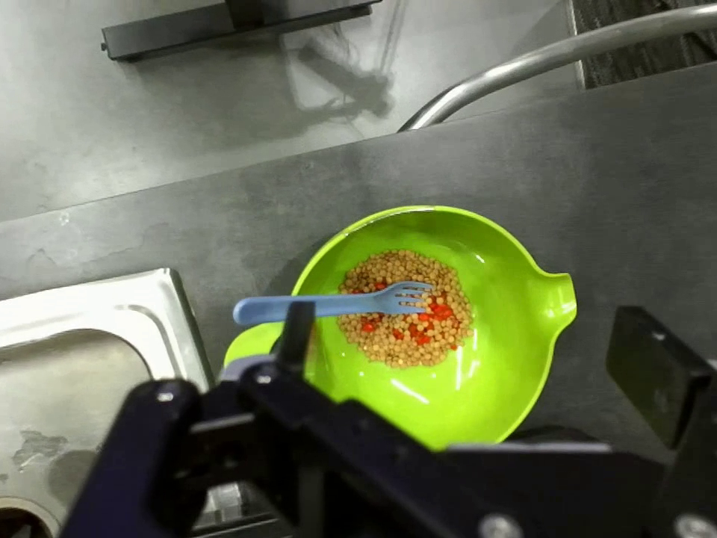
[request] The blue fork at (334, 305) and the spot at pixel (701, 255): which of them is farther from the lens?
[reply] the spot at pixel (701, 255)
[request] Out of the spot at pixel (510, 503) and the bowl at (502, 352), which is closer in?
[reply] the spot at pixel (510, 503)
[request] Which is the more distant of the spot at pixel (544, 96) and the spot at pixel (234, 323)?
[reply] the spot at pixel (544, 96)
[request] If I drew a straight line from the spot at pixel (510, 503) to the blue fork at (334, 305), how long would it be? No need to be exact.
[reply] 294 millimeters
